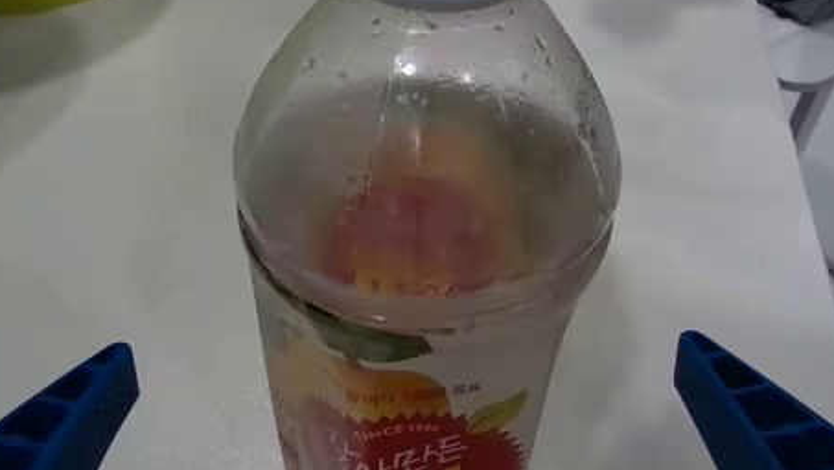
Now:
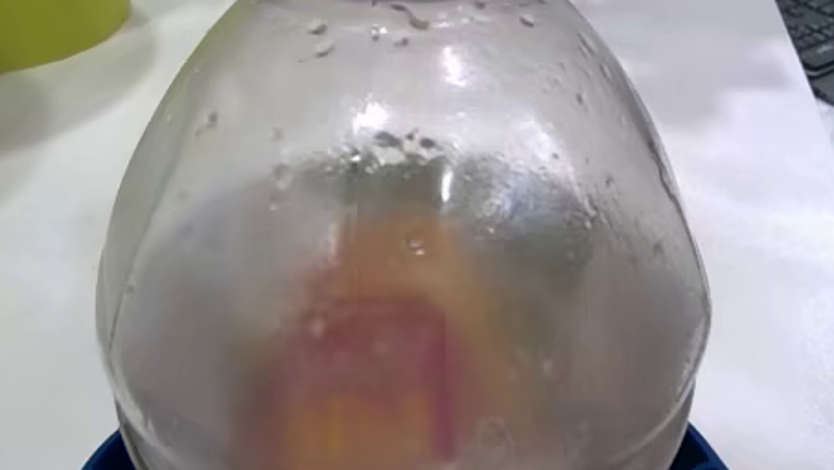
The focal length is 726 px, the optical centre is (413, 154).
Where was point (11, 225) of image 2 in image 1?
[67, 135]
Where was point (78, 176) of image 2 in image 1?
[117, 95]
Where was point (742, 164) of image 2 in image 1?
[688, 71]
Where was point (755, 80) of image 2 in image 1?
out of view
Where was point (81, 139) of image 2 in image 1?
[116, 65]
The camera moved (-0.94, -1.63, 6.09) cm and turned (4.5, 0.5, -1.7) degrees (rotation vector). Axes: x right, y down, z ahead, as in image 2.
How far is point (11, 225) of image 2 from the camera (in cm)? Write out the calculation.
Match in image 1: (67, 135)
Lens distortion: small
With the camera's turn undone = (67, 135) rotated by (-4.5, -0.5, 1.7) degrees = (59, 182)
Disparity in x = 59 - 11 = 48 px
Pixels from centre = 59 - 413 = -354 px
Depth = (focal length * move right - pixels from centre * move ahead) / disparity = (726 * (-0.94) - (-354) * 6.09) / 48 = (-682.44 - (-2155.86)) / 48 = 1473.42 / 48 = 30.7 cm
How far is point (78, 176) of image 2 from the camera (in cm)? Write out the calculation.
Match in image 1: (117, 95)
Lens distortion: small
With the camera's turn undone = (117, 95) rotated by (-4.5, -0.5, 1.7) degrees = (112, 143)
Disparity in x = 112 - 78 = 34 px
Pixels from centre = 112 - 413 = -301 px
Depth = (focal length * move right - pixels from centre * move ahead) / disparity = (726 * (-0.94) - (-301) * 6.09) / 34 = (-682.44 - (-1833.09)) / 34 = 1150.65 / 34 = 33.8 cm
